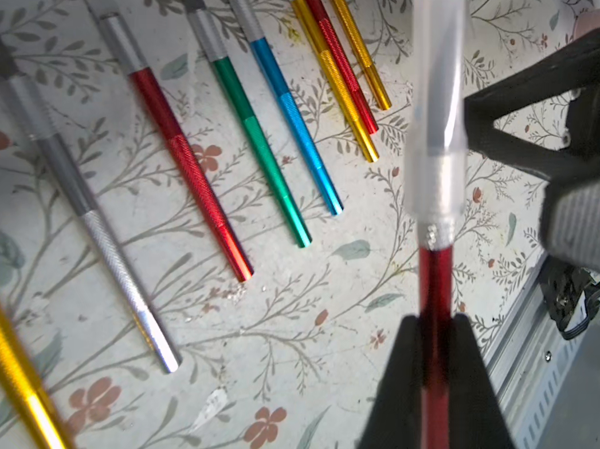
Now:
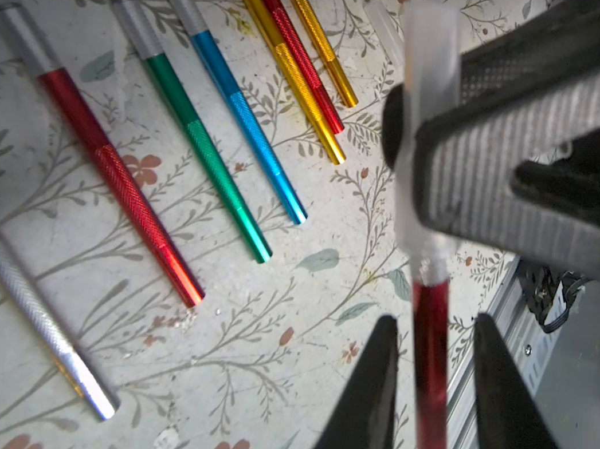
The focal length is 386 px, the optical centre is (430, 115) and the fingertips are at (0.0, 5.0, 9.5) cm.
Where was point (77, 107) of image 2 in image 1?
[158, 101]
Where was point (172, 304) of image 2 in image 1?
[226, 277]
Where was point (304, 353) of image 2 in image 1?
[336, 334]
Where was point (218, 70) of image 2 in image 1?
[271, 72]
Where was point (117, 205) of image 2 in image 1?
[186, 187]
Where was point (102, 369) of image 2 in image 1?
[169, 328]
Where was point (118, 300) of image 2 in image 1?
[183, 270]
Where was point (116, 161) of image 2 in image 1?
[185, 149]
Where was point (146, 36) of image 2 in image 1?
[214, 41]
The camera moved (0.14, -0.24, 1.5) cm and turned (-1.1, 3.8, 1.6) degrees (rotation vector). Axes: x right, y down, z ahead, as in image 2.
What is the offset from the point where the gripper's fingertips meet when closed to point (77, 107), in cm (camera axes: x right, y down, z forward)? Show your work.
Same point in image 1: (158, 101)
Lens distortion: small
Corrected for the turn = (158, 101) rotated by (1.1, -3.8, -1.6) degrees = (117, 101)
Parallax in x = 117 − 77 = 40 px
Pixels from centre = 117 − 430 = -313 px
Depth = (focal length × move right − pixels from centre × move ahead) / parallax = (386 × 0.14 − (-313) × 1.5) / 40 = (54.04 − (-469.5)) / 40 = 523.54 / 40 = 13.1 cm
Right of the camera = (x − centre x) × depth / focal length = (77 − 430) × 13.1 / 386 = -12.0 cm
Down from the camera = (y − centre y) × depth / focal length = (107 − 115) × 13.1 / 386 = -0.3 cm
From the fingertips = (right, down, depth) − fingertips = (-12.0, -0.3, 13.1) − (0.0, 5.0, 9.5) = (-12.0, -5.3, 3.6) cm
Would the fingertips close on that exact spot? no
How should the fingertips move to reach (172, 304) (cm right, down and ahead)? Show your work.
Same point in image 1: (226, 277)
Lens distortion: small
Corrected for the turn = (226, 277) rotated by (1.1, -3.8, -1.6) degrees = (199, 280)
Parallax in x = 199 − 172 = 27 px
Pixels from centre = 199 − 430 = -231 px
Depth = (focal length × move right − pixels from centre × move ahead) / parallax = (386 × 0.14 − (-231) × 1.5) / 27 = (54.04 − (-346.5)) / 27 = 400.54 / 27 = 14.8 cm
Right of the camera ≈ -9.9 cm
Down from the camera ≈ 6.8 cm
From the fingertips = (right, down, depth) − fingertips = (-9.9, 6.8, 14.8) − (0.0, 5.0, 9.5) = (-9.9, 1.8, 5.3) cm
Would the fingertips close on that exact spot? no
